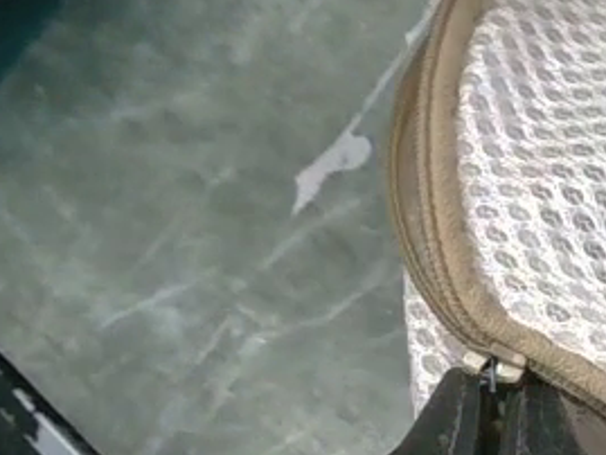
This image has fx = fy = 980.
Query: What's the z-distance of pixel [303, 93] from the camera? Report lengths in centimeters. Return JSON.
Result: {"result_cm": 33.3}
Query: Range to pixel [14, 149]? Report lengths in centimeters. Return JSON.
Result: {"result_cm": 39.5}
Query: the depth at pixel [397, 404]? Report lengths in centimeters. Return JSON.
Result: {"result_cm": 28.8}
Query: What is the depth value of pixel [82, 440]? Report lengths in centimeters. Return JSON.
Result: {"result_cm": 34.7}
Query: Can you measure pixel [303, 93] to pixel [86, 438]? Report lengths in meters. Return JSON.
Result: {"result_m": 0.134}
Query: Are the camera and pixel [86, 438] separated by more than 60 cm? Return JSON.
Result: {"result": false}
